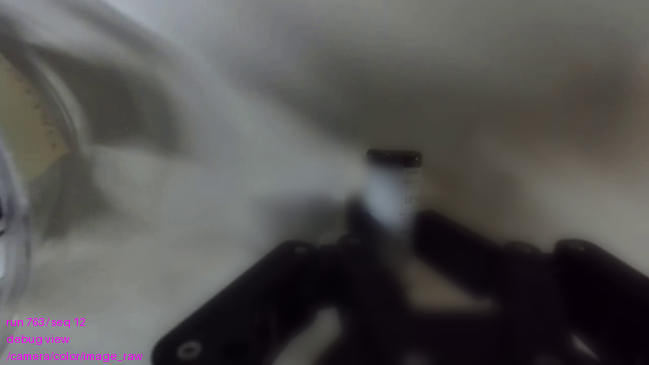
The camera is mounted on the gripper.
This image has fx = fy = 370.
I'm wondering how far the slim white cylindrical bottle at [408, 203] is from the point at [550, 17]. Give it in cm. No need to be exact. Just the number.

13

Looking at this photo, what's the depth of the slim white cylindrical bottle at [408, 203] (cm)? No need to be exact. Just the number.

16

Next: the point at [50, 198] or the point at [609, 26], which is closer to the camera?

point at [50, 198]

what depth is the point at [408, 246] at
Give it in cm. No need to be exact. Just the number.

16

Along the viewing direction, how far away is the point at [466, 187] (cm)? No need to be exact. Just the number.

21

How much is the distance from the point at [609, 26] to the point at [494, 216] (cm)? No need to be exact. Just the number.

13

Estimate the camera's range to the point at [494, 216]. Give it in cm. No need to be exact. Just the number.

22

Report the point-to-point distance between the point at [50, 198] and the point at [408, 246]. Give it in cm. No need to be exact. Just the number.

14

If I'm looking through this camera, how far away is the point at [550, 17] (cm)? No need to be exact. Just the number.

20

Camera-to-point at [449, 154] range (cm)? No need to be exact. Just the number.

20

